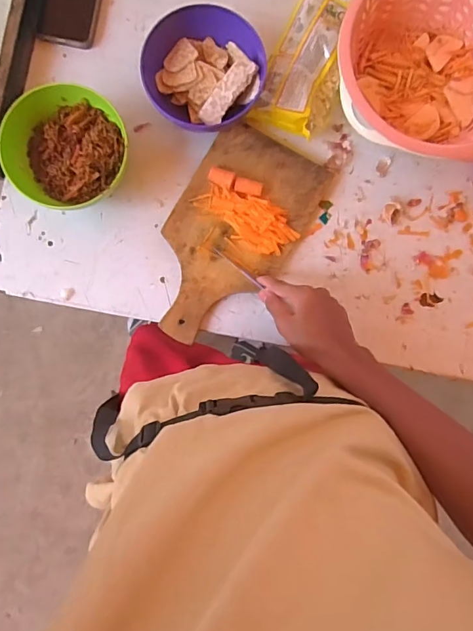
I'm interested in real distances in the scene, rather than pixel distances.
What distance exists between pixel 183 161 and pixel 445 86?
0.364 m

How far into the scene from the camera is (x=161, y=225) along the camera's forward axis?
0.629 meters

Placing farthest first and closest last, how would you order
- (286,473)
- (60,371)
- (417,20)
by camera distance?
(60,371) → (417,20) → (286,473)

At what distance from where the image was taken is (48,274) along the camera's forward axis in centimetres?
62.4

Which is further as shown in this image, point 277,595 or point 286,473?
point 286,473

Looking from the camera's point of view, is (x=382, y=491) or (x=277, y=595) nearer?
(x=277, y=595)

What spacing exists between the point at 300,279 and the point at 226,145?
0.676ft

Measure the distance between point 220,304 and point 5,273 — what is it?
0.294 metres

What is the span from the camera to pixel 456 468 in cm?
38.9

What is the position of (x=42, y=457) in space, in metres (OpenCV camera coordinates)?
(-0.582, 0.425, 1.393)

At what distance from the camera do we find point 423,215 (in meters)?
0.640

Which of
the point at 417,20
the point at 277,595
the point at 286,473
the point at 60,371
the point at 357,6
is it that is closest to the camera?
the point at 277,595

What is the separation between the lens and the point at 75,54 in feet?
2.063

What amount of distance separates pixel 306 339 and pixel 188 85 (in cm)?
35.9

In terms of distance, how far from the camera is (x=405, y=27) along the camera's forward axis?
2.029 feet

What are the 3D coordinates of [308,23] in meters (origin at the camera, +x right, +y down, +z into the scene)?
(0.094, -0.380, 0.597)

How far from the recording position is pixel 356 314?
631 millimetres

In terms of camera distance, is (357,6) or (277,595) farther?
(357,6)

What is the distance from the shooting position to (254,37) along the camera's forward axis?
22.20 inches

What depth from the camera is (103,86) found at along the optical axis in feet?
2.050

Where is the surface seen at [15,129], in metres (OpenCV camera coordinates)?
(-0.271, -0.228, 0.560)

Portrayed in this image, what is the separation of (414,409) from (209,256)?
1.050 ft

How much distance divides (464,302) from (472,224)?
110 mm
